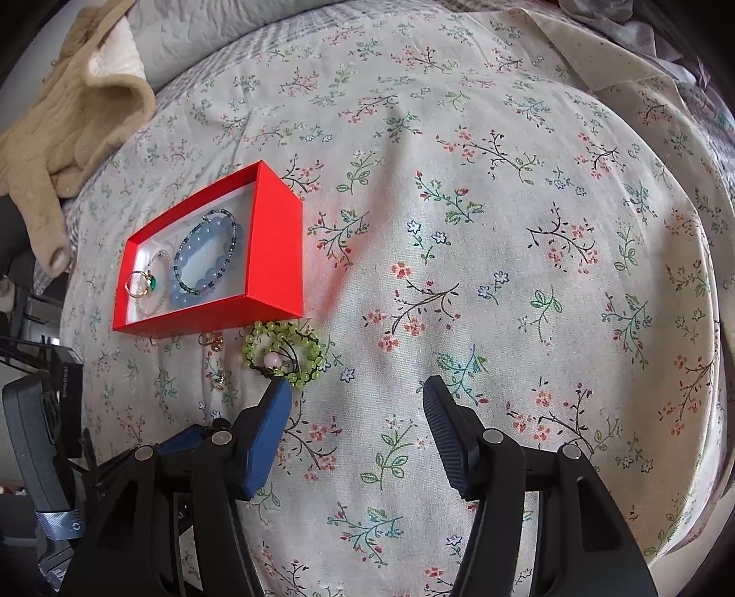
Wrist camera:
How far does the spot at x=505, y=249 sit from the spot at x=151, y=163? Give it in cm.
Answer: Around 55 centimeters.
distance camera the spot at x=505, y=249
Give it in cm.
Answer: Around 16 centimeters.
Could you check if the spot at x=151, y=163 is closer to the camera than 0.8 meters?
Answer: Yes.
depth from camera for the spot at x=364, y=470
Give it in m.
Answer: Around 0.15 meters.
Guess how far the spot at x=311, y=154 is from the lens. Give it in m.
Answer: Around 0.22 meters.
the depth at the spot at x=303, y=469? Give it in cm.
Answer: Around 16 centimeters.
